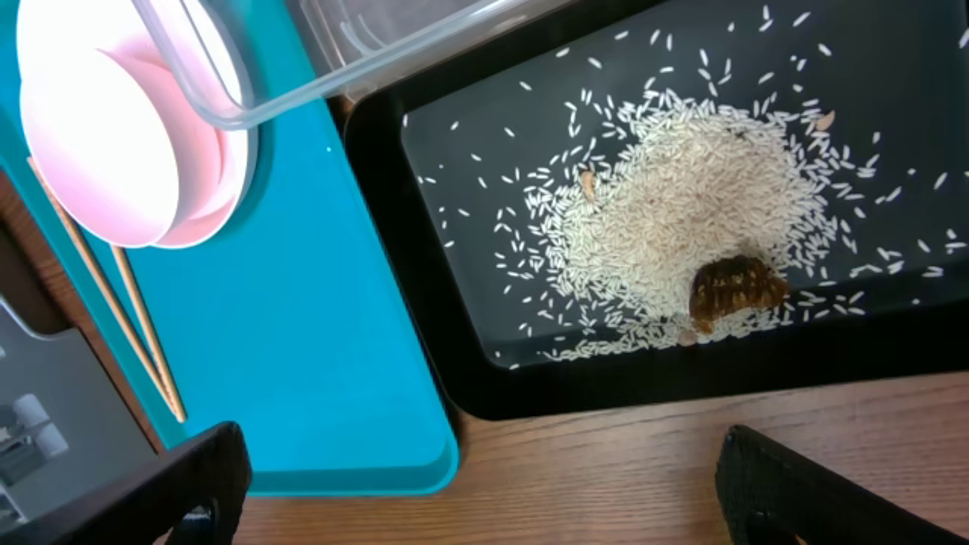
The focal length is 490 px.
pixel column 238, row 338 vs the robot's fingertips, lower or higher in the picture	higher
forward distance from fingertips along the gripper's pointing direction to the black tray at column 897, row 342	11cm
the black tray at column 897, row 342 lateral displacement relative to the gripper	right by 19cm
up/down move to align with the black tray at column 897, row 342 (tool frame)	down by 5cm
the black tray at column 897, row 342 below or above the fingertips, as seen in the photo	above
